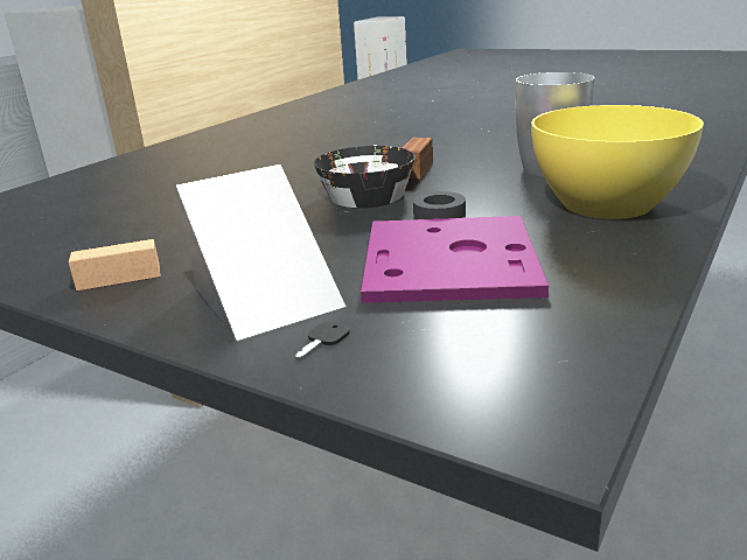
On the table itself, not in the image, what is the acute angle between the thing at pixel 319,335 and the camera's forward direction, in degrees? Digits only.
34
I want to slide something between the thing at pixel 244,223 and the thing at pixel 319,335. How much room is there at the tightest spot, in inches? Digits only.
0.7
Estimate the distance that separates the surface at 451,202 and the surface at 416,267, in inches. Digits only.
6.3
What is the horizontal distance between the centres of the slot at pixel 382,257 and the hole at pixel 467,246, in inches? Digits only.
3.0
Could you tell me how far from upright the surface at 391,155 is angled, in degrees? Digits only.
18
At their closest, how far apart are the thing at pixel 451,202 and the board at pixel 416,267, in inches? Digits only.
0.2
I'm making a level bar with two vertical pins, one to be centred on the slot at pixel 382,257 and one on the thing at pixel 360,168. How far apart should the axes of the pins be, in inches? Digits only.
8.0
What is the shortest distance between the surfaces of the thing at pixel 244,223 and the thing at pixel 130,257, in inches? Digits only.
1.9
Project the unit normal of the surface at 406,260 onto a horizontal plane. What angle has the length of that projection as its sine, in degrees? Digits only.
0
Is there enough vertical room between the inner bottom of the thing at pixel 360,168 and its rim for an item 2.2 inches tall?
no
